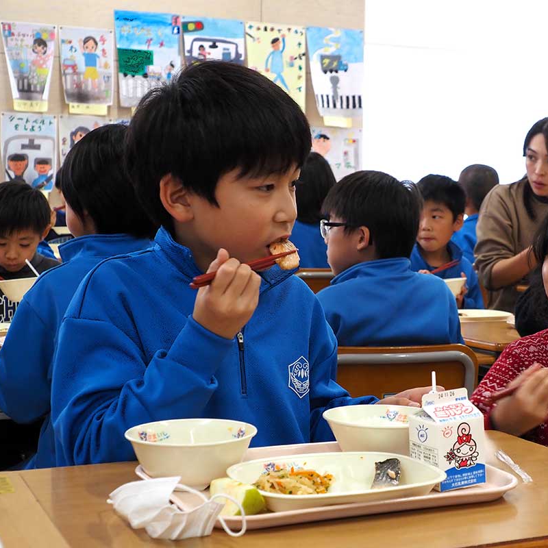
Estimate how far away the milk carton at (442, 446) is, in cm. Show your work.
Edges: (447, 390), (447, 491)
Physical span ~ 11.7 cm
Apparent span = 491 - 390 = 101 px
Focal length ~ 870 px
Distance = focal length * physical span / apparent span = 870 * 11.7 / 101 = 100.8 cm
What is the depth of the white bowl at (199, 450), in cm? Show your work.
Edges: (125, 433), (256, 433)
Physical span ~ 14.4 cm
Apparent span = 256 - 125 = 131 px
Distance = focal length * physical span / apparent span = 870 * 14.4 / 131 = 95.6 cm
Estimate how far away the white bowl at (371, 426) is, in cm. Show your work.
Edges: (323, 416), (408, 422)
Physical span ~ 10.6 cm
Apparent span = sqrt((408 - 323)**2 + (422 - 416)**2) = 85 px
Distance = focal length * physical span / apparent span = 870 * 10.6 / 85 = 108.5 cm
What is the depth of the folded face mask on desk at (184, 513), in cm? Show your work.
Edges: (117, 513), (242, 506)
Physical span ~ 11.8 cm
Apparent span = sqrt((242 - 117)**2 + (513 - 506)**2) = 125 px
Distance = focal length * physical span / apparent span = 870 * 11.8 / 125 = 82.1 cm
